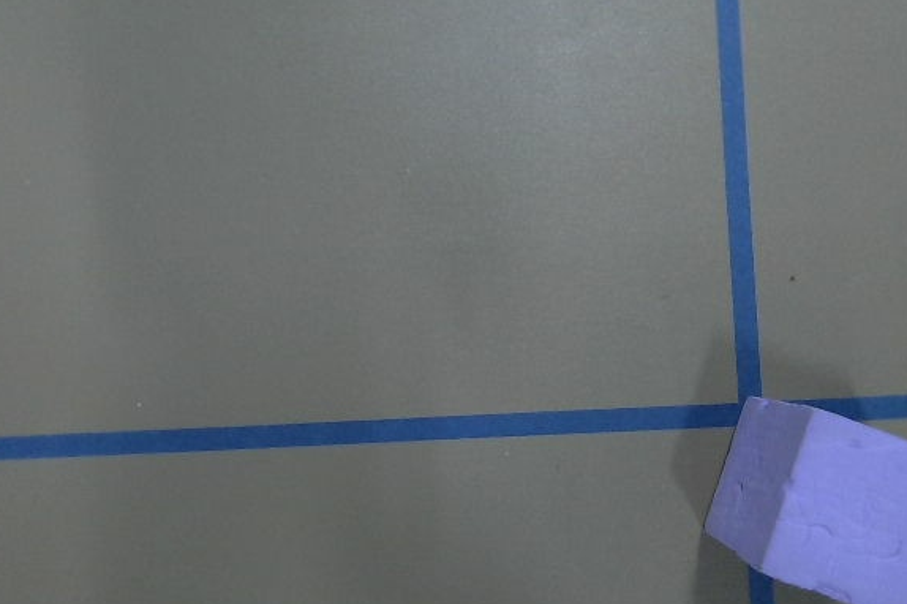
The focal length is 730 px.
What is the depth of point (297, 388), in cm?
31.6
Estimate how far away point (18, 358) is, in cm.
31.9
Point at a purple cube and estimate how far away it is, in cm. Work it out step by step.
Location: (825, 503)
Edge pixels: (808, 587), (862, 425)
Size in the image = sqrt((862 - 808)**2 + (587 - 425)**2) = 171 px
True size ~ 5.9 cm
Distance = focal length * true size / size in the image = 730 * 5.9 / 171 = 25.2 cm
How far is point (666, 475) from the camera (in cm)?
31.1
